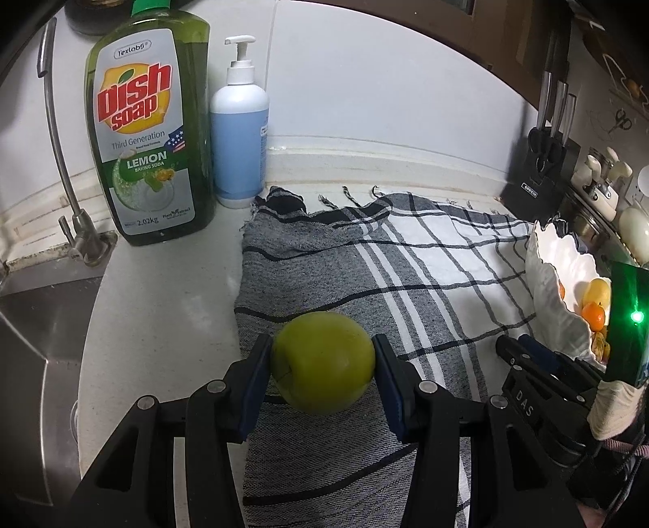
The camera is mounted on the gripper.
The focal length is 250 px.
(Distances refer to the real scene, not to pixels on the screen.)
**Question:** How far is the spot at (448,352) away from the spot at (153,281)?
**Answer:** 25.3 centimetres

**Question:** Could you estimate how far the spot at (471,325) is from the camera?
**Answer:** Roughly 19.5 centimetres.

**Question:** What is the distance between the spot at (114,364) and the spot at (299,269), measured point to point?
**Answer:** Close to 17.0 centimetres.

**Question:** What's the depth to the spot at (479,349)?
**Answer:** Somewhere near 17.9 centimetres.

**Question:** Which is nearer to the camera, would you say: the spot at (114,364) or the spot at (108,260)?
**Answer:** It looks like the spot at (114,364) is nearer.

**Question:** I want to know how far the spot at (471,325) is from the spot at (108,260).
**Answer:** approx 36.4 centimetres

